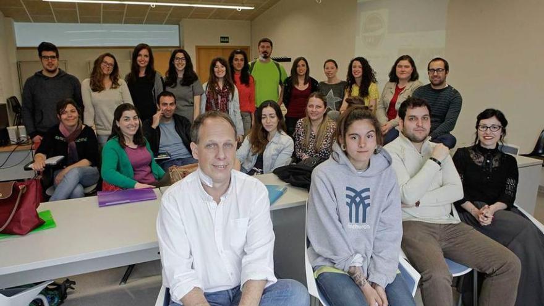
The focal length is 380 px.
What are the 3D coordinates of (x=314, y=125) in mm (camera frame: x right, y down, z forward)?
(341, -224, 3072)

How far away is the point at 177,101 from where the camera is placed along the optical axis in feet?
12.4

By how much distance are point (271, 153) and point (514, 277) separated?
1.74 m

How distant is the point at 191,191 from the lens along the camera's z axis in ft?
4.92

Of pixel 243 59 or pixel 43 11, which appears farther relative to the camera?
pixel 43 11

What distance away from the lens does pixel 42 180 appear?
287cm

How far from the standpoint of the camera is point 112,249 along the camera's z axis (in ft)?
5.11

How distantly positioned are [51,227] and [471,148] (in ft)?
7.80

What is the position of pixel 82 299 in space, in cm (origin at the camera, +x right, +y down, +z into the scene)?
(-117, 91, 236)

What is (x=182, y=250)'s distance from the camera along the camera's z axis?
4.74 feet

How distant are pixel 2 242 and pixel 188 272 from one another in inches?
32.8

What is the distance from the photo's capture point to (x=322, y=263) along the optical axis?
173 cm

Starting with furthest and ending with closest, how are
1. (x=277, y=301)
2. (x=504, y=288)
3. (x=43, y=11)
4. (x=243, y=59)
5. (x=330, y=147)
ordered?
(x=43, y=11) > (x=243, y=59) > (x=330, y=147) > (x=504, y=288) > (x=277, y=301)

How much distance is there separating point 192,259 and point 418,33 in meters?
4.93

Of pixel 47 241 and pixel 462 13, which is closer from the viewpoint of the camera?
pixel 47 241

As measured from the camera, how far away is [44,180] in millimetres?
2881

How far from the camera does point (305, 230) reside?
2146mm

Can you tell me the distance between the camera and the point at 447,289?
1770mm

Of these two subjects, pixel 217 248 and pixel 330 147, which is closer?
pixel 217 248

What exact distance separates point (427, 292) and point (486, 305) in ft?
1.30

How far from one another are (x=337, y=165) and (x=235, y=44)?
31.4ft

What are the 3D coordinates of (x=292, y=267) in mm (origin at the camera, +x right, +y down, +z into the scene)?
(122, 695, 2316)

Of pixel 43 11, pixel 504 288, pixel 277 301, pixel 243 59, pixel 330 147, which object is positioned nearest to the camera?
pixel 277 301
